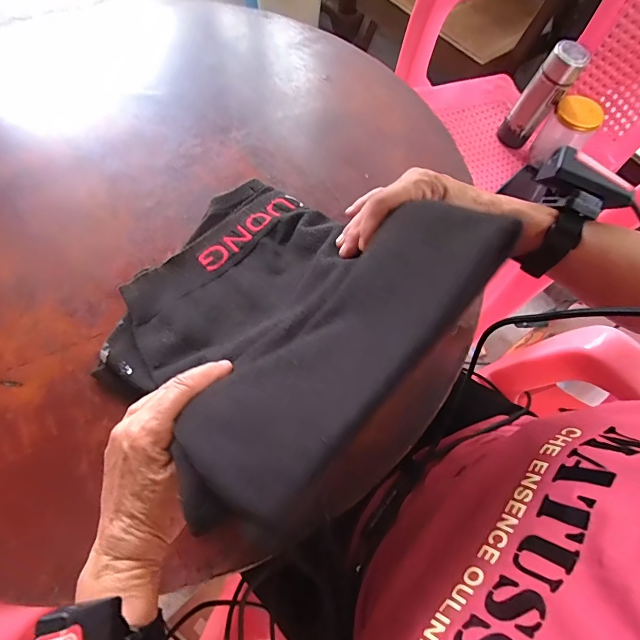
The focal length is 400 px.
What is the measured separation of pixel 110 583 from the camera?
0.232m

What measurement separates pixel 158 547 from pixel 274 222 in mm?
322

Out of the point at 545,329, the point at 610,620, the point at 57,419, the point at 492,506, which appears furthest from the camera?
the point at 545,329

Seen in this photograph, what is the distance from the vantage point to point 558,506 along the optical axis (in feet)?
0.731

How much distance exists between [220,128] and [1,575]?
21.01 inches

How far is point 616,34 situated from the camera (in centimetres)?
69.1

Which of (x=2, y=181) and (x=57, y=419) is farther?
(x=2, y=181)

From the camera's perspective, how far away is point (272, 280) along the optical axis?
408mm

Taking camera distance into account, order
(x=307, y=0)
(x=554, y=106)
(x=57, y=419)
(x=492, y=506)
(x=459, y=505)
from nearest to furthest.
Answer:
(x=492, y=506)
(x=459, y=505)
(x=57, y=419)
(x=554, y=106)
(x=307, y=0)

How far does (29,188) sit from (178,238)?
0.611 ft

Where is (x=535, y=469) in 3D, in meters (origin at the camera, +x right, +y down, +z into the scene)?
(0.135, 0.093, 0.250)

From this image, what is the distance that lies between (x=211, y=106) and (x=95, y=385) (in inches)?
15.94

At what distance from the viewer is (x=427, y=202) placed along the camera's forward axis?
0.300 m

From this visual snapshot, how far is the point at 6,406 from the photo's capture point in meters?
0.388

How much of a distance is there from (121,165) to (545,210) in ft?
1.581

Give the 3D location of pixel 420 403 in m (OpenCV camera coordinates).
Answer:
(0.108, 0.090, 0.433)

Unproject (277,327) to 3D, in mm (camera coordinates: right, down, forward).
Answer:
(-34, 6, 321)

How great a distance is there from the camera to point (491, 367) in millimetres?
560

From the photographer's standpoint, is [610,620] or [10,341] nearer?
[610,620]

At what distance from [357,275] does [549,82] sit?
616 mm

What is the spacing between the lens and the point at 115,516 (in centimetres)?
24.7

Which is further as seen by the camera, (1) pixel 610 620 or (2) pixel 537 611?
(2) pixel 537 611

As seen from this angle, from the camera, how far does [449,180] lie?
324 millimetres
